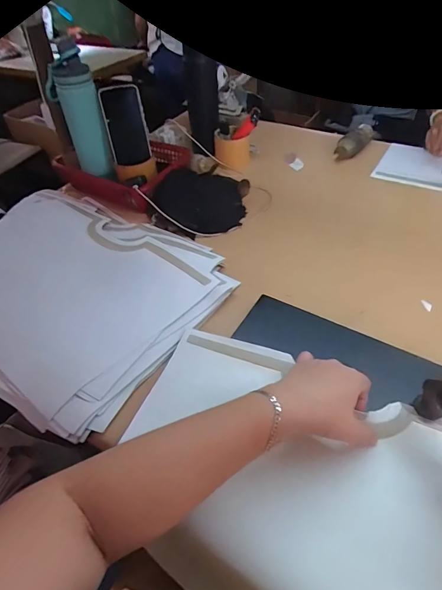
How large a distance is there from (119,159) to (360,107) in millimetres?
1086

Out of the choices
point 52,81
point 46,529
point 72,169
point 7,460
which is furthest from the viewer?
point 72,169

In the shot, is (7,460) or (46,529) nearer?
(46,529)

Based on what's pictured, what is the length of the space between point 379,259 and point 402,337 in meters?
0.154

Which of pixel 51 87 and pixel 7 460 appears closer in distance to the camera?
pixel 7 460

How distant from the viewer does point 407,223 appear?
674 millimetres

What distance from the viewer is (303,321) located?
54.1 centimetres

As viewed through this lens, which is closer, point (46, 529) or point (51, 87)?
point (46, 529)

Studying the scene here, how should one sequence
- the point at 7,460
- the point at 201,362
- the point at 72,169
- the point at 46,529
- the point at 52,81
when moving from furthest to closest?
the point at 72,169, the point at 52,81, the point at 7,460, the point at 201,362, the point at 46,529

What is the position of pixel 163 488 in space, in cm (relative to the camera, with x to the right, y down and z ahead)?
(-4.6, 15.3, 28.1)

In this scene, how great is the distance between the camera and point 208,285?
54.9 centimetres

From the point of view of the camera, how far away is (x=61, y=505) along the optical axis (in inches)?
9.95

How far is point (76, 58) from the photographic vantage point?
61.4cm

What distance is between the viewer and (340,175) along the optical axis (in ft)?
2.635

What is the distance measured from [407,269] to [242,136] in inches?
17.90

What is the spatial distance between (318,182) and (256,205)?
0.172 meters

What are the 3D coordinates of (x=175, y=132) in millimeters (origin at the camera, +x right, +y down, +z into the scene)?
(-111, -400, 873)

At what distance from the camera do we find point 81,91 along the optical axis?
64.5 centimetres

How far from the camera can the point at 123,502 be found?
26.8cm

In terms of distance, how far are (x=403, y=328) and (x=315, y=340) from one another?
0.440 ft

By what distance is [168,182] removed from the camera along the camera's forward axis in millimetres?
705

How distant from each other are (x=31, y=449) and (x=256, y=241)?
514 millimetres

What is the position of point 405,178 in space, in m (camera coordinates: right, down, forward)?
(0.402, -0.255, 0.775)
